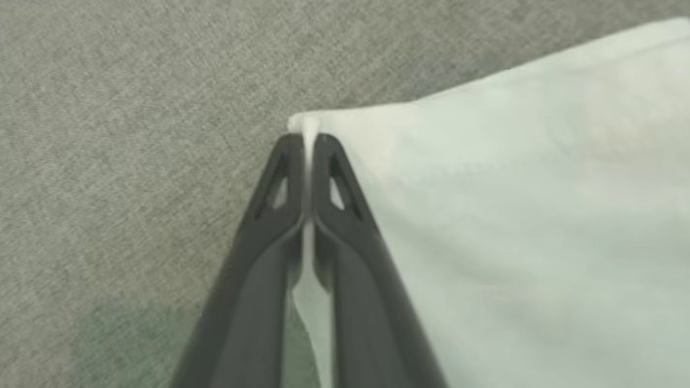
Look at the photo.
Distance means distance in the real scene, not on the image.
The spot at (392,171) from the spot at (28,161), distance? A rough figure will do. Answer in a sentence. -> In the real scene, the spot at (392,171) and the spot at (28,161) are separated by 10 cm, point to point.
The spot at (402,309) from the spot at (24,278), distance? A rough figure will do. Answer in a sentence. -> In the real scene, the spot at (402,309) and the spot at (24,278) are separated by 11 cm, point to point.
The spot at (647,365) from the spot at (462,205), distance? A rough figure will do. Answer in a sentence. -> In the real scene, the spot at (647,365) and the spot at (462,205) are separated by 5 cm, point to point.
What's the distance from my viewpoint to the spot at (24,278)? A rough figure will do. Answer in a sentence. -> From the viewpoint of this photo, the spot at (24,278) is 12 cm away.
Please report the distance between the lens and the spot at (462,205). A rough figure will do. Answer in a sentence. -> The image puts the spot at (462,205) at a depth of 11 cm.
